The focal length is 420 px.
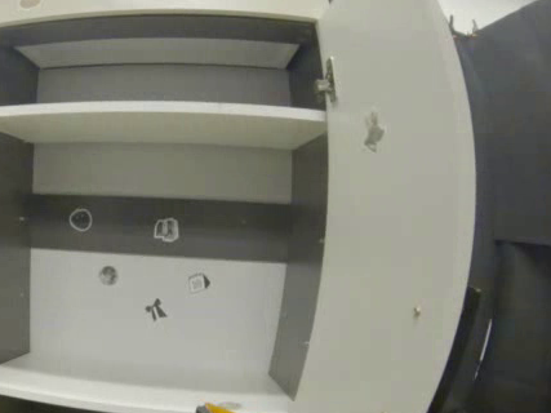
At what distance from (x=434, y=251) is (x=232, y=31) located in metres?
0.45

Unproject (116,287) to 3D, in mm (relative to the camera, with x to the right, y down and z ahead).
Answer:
(-286, 168, 703)

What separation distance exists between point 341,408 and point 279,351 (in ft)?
1.26

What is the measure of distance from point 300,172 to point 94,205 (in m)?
0.37

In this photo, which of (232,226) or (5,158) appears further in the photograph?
(232,226)

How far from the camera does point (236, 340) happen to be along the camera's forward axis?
740 mm

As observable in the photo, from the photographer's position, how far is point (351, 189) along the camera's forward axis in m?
0.39

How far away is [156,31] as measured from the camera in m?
0.53

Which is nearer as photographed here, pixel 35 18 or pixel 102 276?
pixel 35 18

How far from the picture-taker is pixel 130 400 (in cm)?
47.6

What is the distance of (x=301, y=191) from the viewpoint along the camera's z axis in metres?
0.66

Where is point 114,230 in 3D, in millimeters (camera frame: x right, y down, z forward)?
(-290, 48, 705)

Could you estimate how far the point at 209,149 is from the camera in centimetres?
73.7

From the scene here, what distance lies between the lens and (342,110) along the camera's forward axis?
1.345ft

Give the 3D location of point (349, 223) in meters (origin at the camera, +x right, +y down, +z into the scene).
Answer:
(0.071, 0.016, 0.392)

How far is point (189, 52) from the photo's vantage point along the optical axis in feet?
2.14

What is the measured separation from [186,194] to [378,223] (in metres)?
0.47

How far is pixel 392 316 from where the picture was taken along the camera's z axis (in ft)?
0.90

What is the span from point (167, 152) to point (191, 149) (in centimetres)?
4.5

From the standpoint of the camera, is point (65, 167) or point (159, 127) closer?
point (159, 127)

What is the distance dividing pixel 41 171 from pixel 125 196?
0.567 ft
